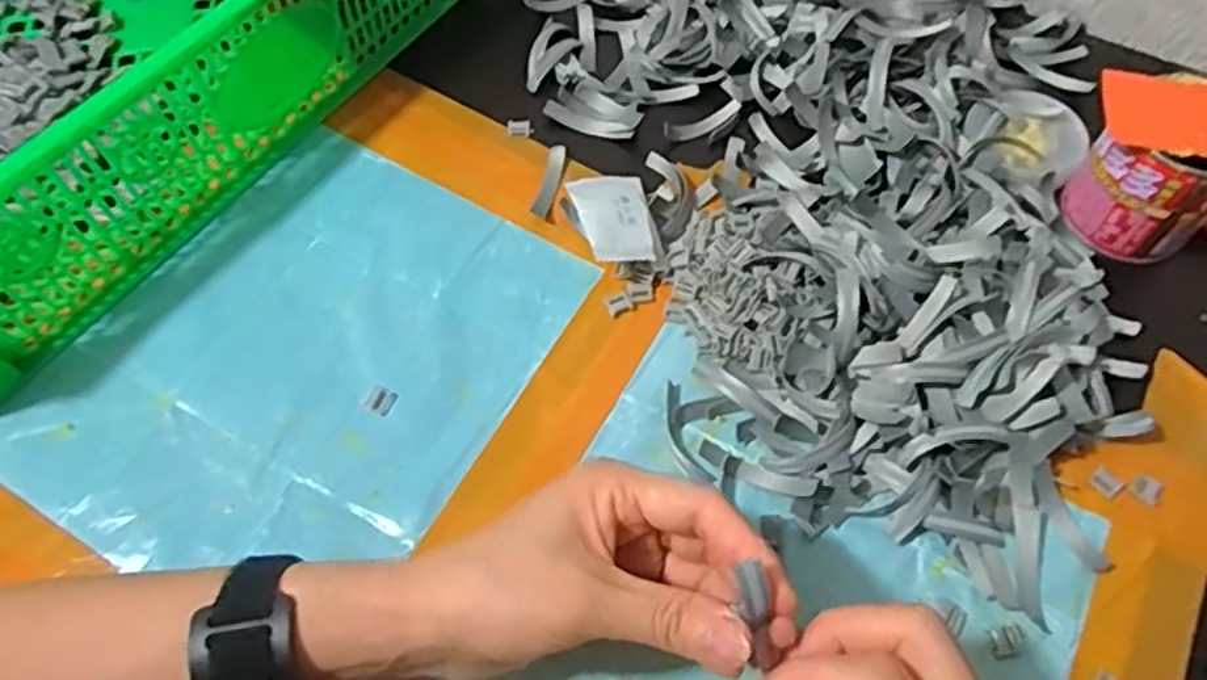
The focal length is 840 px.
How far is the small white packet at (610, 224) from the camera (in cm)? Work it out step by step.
Opposite edges: (564, 184), (655, 259)
Physical size ≈ 6.2 cm
Apparent size = √((655 − 564)² + (259 − 184)²) = 118 px
Distance = focal length × physical size / apparent size = 840 × 6.2 / 118 = 44.1 cm
